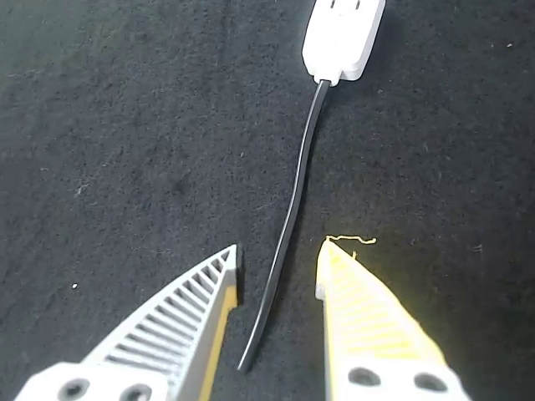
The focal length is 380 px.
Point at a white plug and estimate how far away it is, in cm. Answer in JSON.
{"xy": [343, 25], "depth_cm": 17.5}
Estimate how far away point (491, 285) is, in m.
0.142
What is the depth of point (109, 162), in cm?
20.6
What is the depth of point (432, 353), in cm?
8.4
